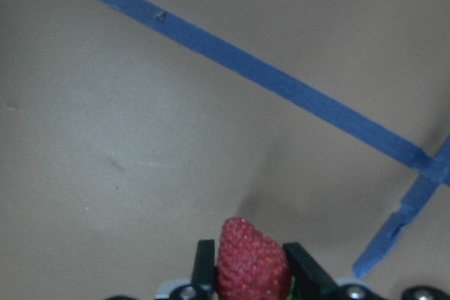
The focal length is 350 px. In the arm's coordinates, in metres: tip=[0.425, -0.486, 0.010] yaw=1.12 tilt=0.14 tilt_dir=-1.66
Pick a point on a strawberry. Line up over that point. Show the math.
Strawberry: pixel (252, 269)
Spot straight below the gripper: (253, 248)
Error right in the image ≈ 0.002 m
Error up in the image ≈ 0.016 m (as if seen from straight overhead; perspective puts the point's pixel below the landing spot)
Image right, in the arm's axes = (cos(yaw), sin(yaw)) = (cos(1.12), sin(1.12)) = (0.436, 0.900)
Image up, in the arm's axes = (-sin(yaw), cos(yaw)) = (-0.900, 0.436)
Move = error right × image right + error up × image up = 0.002 × (0.436, 0.900) + 0.016 × (-0.900, 0.436) = (-0.014, 0.009) m
Goal = tip + move = (0.425, -0.486) + (-0.014, 0.009) = (0.411, -0.477) m
Distance to move = √((-0.014)² + 0.009²) = 0.017 m
Lined up already (within 0.02 m)? 0.017 < 0.02, so yes
